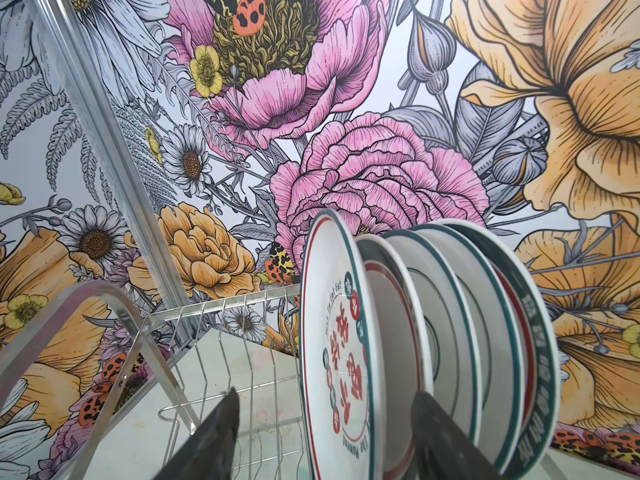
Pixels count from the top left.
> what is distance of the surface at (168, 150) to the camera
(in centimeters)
Somewhere near 51.1 cm.
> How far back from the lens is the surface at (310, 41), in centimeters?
34.1 cm, roughly.
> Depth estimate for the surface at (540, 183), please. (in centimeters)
Maybe 30.3 cm.
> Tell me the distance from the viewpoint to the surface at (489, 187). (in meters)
Around 0.325 m.
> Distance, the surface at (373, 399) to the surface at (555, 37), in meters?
Roughly 0.345 m in a straight line.
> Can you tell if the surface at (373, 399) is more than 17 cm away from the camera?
no
